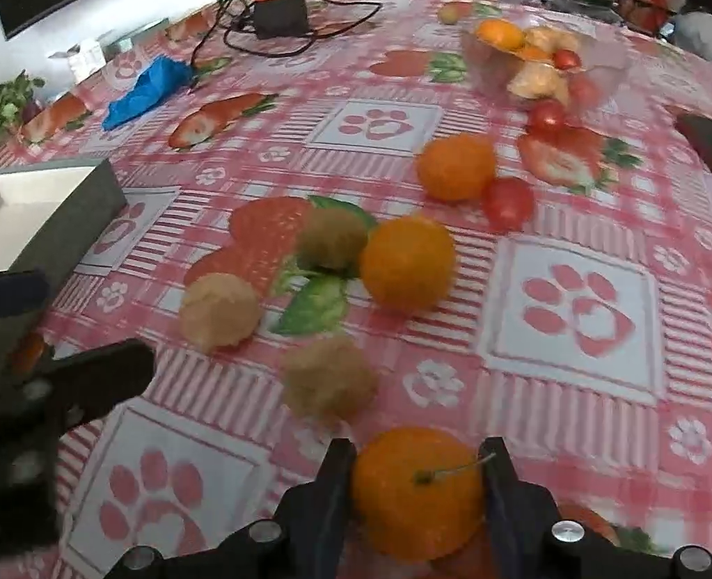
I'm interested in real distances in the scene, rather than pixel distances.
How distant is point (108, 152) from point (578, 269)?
354mm

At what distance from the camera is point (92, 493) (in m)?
0.12

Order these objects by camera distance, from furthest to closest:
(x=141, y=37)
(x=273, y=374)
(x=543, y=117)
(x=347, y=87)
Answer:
(x=141, y=37)
(x=347, y=87)
(x=543, y=117)
(x=273, y=374)

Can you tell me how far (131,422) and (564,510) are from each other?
0.506 ft

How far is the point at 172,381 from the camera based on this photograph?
153mm

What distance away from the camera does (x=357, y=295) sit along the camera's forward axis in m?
0.17

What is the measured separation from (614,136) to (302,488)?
281 millimetres

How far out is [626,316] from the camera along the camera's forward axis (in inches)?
5.78

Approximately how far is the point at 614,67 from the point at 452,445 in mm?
258

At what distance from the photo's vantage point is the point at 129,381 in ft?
0.38

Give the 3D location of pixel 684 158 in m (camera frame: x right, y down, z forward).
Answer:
(0.220, -0.100, 0.223)

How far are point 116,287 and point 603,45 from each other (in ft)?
1.21

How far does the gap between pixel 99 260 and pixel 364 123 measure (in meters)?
0.18

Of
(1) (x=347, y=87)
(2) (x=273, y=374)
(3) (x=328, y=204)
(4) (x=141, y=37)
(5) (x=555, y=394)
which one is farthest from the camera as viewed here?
(4) (x=141, y=37)

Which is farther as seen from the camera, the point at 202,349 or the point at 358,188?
the point at 358,188

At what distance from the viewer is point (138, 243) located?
0.21 metres

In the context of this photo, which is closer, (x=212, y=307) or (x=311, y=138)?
(x=212, y=307)

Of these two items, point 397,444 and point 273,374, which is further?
point 273,374

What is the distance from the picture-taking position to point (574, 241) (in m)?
0.17

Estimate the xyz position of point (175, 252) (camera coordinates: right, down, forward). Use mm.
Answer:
(-91, -20, 202)

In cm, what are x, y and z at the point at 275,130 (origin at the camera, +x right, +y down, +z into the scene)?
(-5.5, -10.6, 27.1)

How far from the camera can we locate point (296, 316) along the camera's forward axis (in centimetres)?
16.5

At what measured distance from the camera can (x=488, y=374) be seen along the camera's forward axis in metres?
0.14
